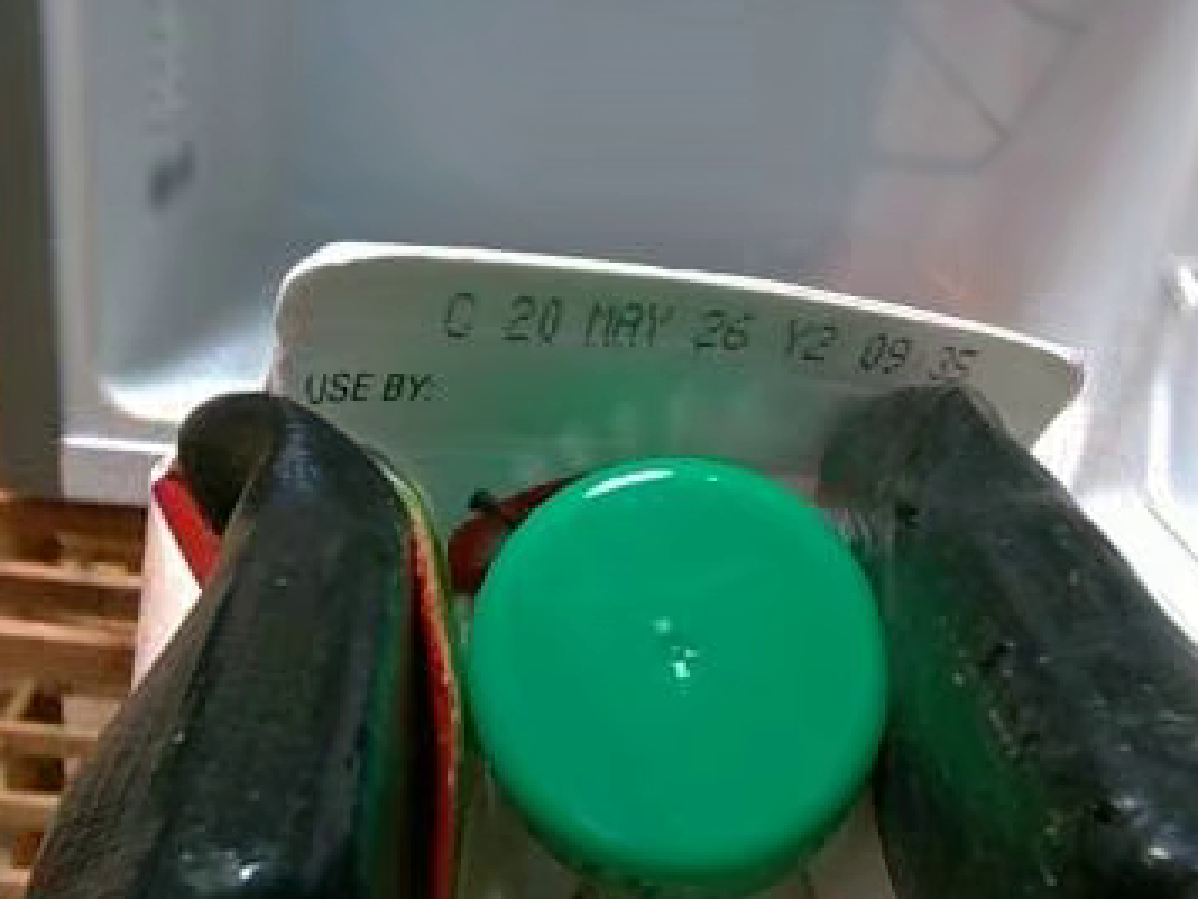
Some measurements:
<question>Please work out how wide the green cap is. [cm] Reply in plain English.</question>
<answer>Width-wise, the green cap comes in at 2.6 centimeters.</answer>
<question>How far back from the lens is the green cap, in cm? Reply in plain English.</question>
<answer>From the look of it, the green cap is 8.2 centimeters from the camera.</answer>
